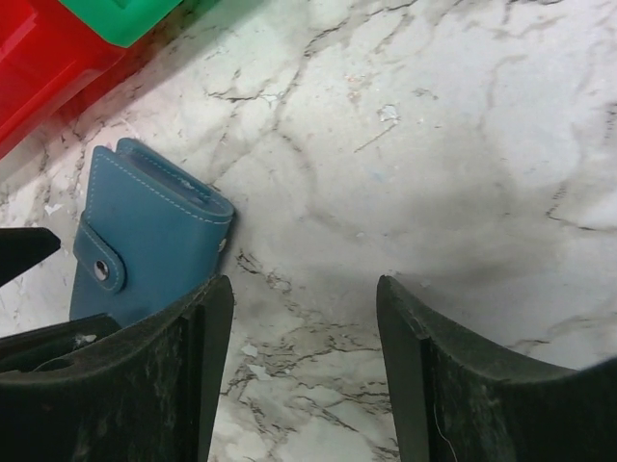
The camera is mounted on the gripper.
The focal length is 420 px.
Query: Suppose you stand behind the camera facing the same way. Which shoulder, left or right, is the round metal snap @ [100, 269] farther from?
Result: right
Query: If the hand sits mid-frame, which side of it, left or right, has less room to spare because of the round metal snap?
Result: left
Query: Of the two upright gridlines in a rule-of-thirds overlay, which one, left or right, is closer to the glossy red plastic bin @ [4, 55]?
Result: left
